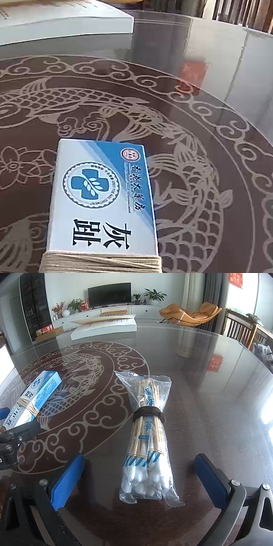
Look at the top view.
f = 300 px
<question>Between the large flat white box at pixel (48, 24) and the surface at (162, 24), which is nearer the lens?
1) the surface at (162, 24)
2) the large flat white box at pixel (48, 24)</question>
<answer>2</answer>
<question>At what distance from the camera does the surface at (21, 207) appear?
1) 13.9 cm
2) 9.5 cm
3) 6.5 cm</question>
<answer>1</answer>
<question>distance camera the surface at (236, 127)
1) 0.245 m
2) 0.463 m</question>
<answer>1</answer>
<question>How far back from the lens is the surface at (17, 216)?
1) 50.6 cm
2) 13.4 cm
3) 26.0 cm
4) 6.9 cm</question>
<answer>2</answer>
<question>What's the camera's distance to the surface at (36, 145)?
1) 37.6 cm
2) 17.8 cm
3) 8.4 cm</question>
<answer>2</answer>
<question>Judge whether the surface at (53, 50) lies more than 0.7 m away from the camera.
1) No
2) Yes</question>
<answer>1</answer>
